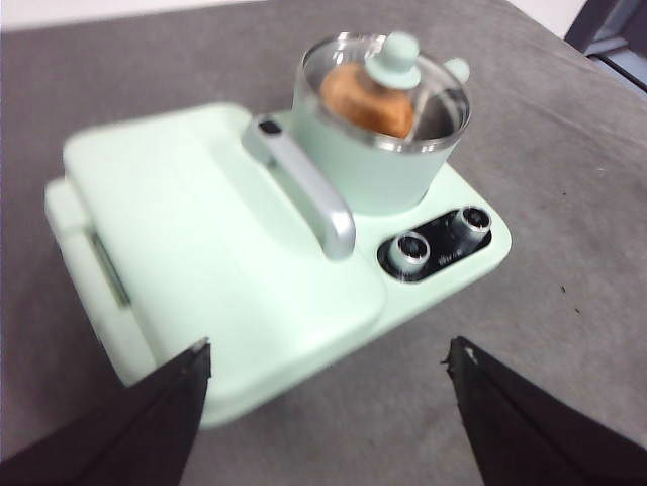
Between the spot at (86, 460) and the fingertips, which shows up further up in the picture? In the picture, the fingertips appear further up.
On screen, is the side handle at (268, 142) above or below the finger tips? In the photo, the side handle at (268, 142) is above the finger tips.
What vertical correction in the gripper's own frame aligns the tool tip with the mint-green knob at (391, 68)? Move the gripper 7.3 cm up.
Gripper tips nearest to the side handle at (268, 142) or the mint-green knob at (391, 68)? It's the side handle that's closer.
